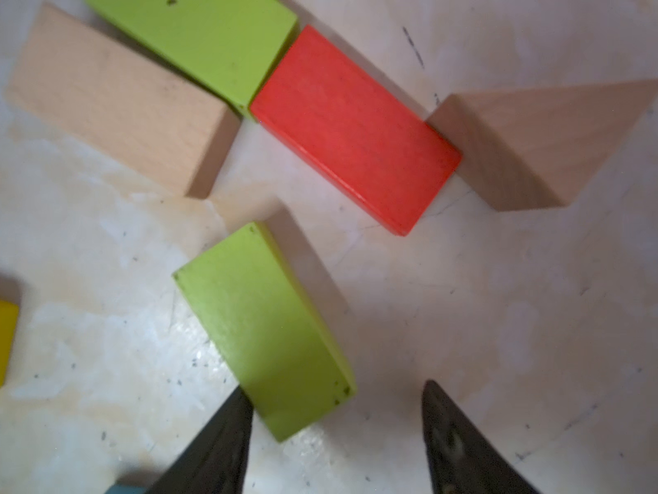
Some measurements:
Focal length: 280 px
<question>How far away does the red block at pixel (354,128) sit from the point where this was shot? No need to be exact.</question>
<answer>84 mm</answer>
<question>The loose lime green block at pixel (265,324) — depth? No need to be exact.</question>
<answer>86 mm</answer>
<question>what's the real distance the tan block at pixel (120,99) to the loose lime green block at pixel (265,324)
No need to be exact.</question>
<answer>77 mm</answer>
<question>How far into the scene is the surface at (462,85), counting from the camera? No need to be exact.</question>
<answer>98 mm</answer>
